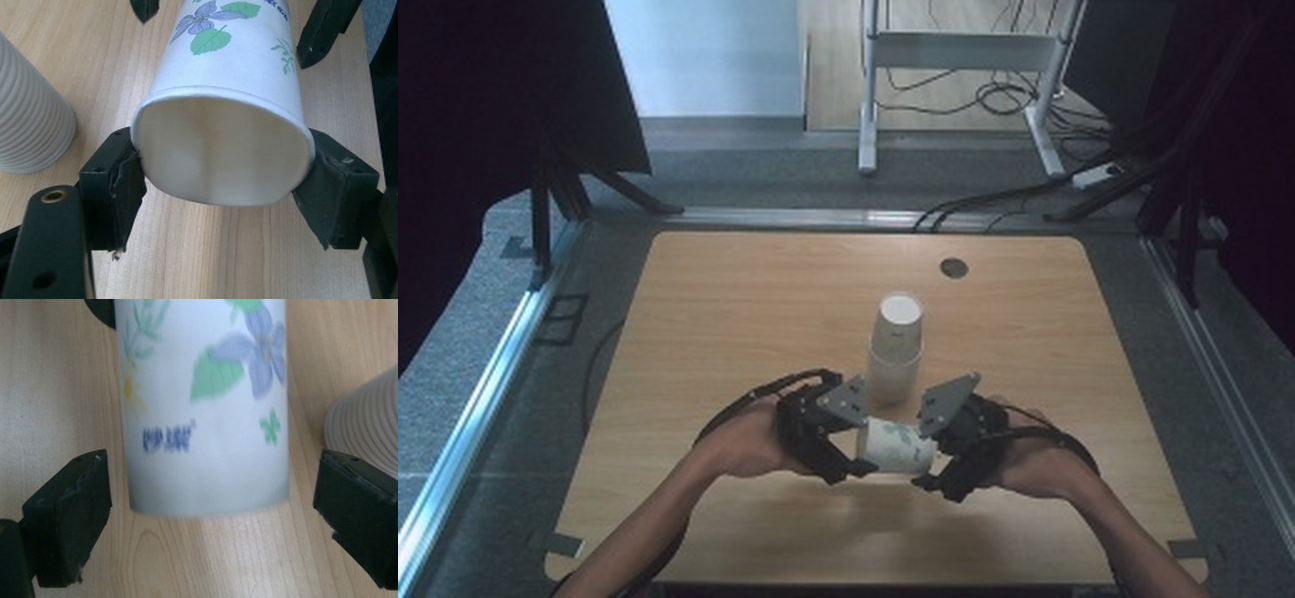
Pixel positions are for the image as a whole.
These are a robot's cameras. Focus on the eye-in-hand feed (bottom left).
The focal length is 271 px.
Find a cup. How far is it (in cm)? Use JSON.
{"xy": [205, 405], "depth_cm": 6.8}
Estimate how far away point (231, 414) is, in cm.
7.0
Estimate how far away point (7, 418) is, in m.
0.183
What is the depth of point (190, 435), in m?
0.069
